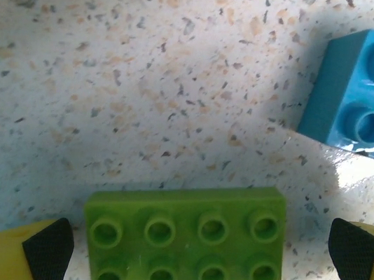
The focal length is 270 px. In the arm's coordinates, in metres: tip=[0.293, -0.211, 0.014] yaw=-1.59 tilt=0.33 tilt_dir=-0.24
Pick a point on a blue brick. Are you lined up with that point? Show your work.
Blue brick: at (366, 100)
Going straight down, the gripper lands at: (201, 234)
Offset right in the image ≈ 0.043 m
Offset up in the image ≈ 0.046 m
Image right, in the arm's axes = (cos(yaw), sin(yaw)) = (cos(-1.59), sin(-1.59)) = (-0.019, -1.000)
Image up, in the arm's axes = (-sin(yaw), cos(yaw)) = (1.000, -0.019)
Move = offset right × image right + offset up × image up = 0.043 × (-0.019, -1.000) + 0.046 × (1.000, -0.019) = (0.045, -0.044) m
Goal = tip + move = (0.293, -0.211) + (0.045, -0.044) = (0.338, -0.255) m
Length of the move = √(0.045² + (-0.044)²) = 0.063 m
Lined up (within 0.02 m)? 0.063 ≥ 0.02, so no
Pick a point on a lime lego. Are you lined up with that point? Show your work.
Lime lego: at (183, 248)
Going straight down, the gripper lands at: (201, 234)
Offset right in the image ≈ -0.006 m
Offset up in the image ≈ 0.000 m
Image right, in the arm's axes = (cos(yaw), sin(yaw)) = (cos(-1.59), sin(-1.59)) = (-0.019, -1.000)
Image up, in the arm's axes = (-sin(yaw), cos(yaw)) = (1.000, -0.019)
Move = offset right × image right + offset up × image up = -0.006 × (-0.019, -1.000) + 0.000 × (1.000, -0.019) = (0.000, 0.006) m
Goal = tip + move = (0.293, -0.211) + (0.000, 0.006) = (0.293, -0.205) m
Length of the move = √(0.000² + 0.006²) = 0.006 m
Lined up (within 0.02 m)? 0.006 < 0.02, so yes
